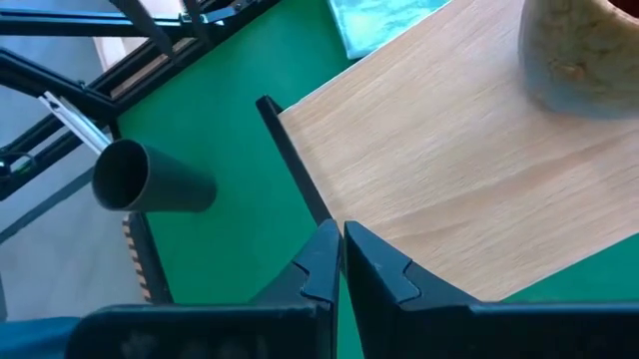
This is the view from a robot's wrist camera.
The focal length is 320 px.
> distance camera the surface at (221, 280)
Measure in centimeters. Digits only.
43.0
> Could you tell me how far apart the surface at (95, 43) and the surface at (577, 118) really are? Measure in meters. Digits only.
0.699
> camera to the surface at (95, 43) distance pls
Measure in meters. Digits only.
0.570
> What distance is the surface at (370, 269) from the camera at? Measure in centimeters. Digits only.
7.5
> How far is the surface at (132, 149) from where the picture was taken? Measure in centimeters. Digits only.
35.5
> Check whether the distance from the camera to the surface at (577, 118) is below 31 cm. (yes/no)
Yes
